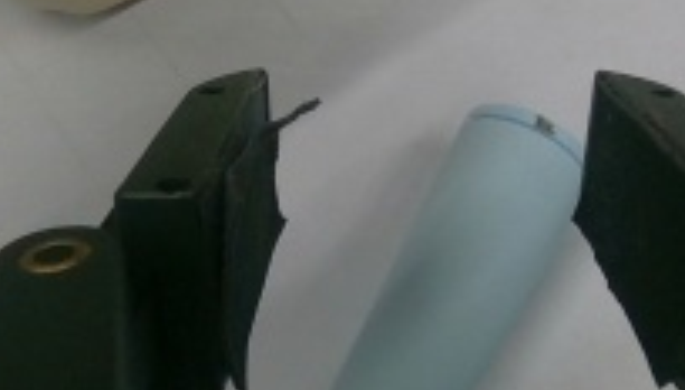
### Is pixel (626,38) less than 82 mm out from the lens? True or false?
false

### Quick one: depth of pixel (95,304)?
Estimated at 70 mm.

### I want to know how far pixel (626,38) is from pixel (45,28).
About 141 mm.

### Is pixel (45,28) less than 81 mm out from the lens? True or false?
false

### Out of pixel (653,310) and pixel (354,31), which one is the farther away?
Farther: pixel (354,31)

